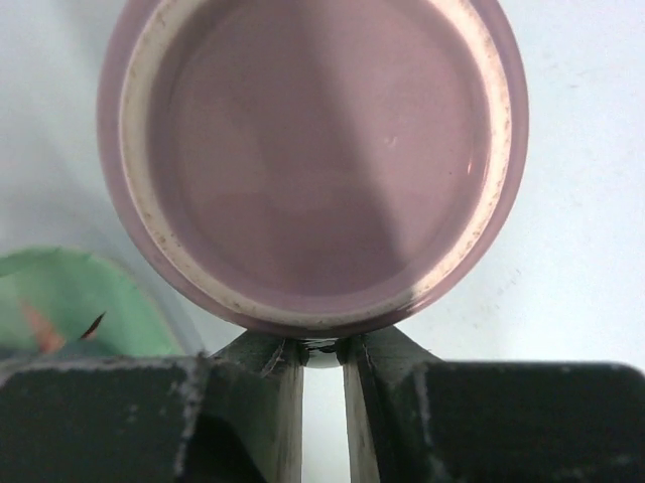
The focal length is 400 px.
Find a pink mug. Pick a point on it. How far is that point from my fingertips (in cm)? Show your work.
Where the fingertips would meet: pixel (323, 288), depth: about 14.9 cm
Pink mug: pixel (313, 151), depth: about 8.7 cm
Ahead = object depth - fingertip depth = 8.7 - 14.9 = -6.2 cm
Right of the fingertips: about -0.2 cm
Down from the fingertips: about -3.7 cm
Total distance = sqrt(ahead^2 + right^2 + down^2) = sqrt((-6.2)^2 + (-0.2)^2 + (-3.7)^2) = 7.2 cm
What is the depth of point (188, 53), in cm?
8.0
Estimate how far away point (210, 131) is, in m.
0.085
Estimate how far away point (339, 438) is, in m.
0.233
